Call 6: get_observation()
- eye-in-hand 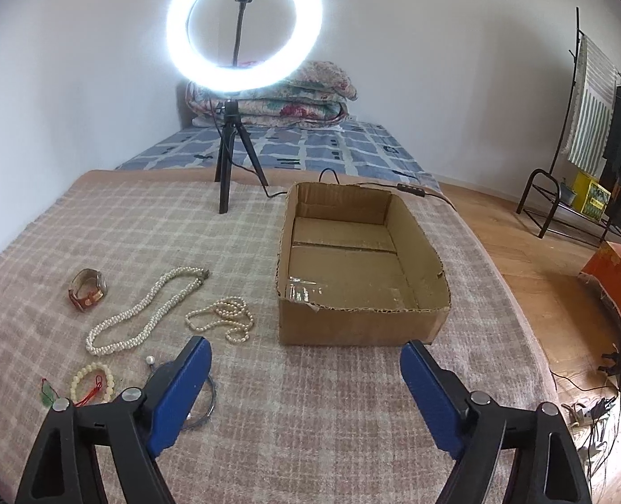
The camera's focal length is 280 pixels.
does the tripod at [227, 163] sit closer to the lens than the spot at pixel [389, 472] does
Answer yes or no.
No.

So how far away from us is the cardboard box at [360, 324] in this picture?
Approx. 23 centimeters.

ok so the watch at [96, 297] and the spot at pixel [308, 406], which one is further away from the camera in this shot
The watch at [96, 297].

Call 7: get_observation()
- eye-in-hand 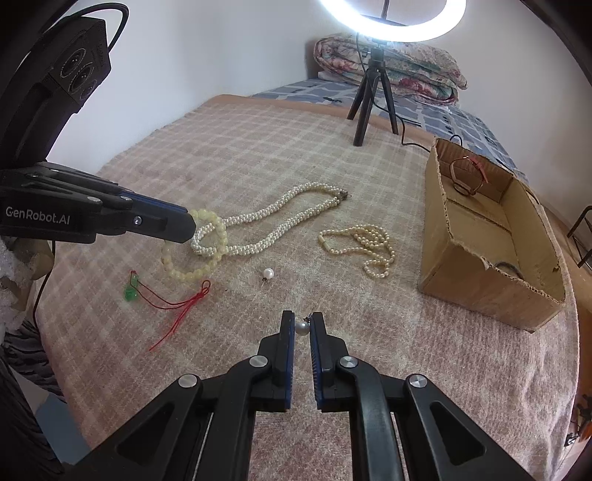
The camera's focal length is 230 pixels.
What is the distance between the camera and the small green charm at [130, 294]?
Approx. 18 centimeters.

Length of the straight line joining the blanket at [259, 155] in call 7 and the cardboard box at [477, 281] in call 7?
Approx. 32 centimeters.

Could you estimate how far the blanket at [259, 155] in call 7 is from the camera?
Approx. 31 centimeters.

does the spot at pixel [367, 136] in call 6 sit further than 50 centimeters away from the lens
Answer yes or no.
Yes.

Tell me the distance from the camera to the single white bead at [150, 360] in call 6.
Approx. 22 centimeters.

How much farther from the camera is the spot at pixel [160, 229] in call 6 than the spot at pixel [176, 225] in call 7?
28 centimeters.

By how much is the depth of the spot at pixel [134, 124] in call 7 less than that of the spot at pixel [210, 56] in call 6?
81 centimeters.

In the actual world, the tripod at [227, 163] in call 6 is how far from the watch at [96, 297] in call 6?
Approx. 30 centimeters.

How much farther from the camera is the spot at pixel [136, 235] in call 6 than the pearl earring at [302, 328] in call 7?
26 centimeters.

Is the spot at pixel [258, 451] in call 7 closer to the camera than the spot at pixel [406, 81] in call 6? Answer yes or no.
Yes.

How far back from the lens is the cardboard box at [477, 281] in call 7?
Approx. 13 centimeters.

